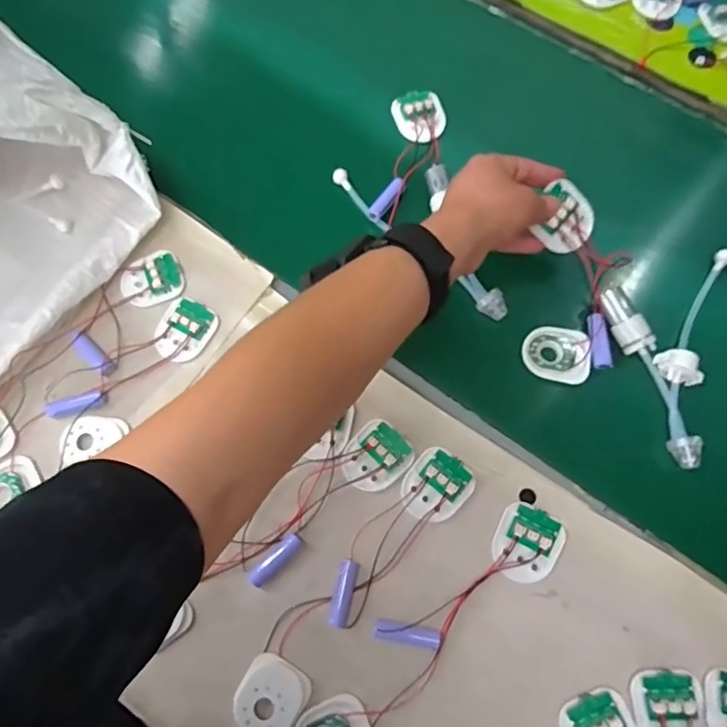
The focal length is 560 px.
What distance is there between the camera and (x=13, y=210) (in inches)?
21.27

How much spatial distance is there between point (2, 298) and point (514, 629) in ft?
1.791

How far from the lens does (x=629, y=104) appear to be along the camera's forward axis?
0.614 meters

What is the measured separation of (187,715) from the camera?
40.2 centimetres

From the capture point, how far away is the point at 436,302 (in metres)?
0.382

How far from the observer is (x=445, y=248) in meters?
0.366

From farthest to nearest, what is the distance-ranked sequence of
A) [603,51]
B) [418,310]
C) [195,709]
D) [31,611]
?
1. [603,51]
2. [195,709]
3. [418,310]
4. [31,611]

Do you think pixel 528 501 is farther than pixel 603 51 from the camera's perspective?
No

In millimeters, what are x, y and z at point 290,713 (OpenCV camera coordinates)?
(-54, 259, 404)

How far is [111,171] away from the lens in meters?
0.519

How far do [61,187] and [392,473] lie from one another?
42.7cm

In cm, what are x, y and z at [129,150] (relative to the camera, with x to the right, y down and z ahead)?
(-21.1, -19.0, 50.5)

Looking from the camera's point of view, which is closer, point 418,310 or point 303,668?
point 418,310

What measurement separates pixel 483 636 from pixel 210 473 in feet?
0.968

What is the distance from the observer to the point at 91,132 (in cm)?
48.7

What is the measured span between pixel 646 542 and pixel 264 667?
1.019 ft

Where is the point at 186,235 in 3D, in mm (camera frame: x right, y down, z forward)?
(-169, -121, 535)

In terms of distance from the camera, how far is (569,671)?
418 millimetres

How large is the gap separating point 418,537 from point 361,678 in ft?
0.368

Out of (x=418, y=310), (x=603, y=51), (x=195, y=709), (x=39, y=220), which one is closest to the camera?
(x=418, y=310)

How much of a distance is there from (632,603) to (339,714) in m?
0.237

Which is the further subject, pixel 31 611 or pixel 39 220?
pixel 39 220

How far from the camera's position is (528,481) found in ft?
1.521
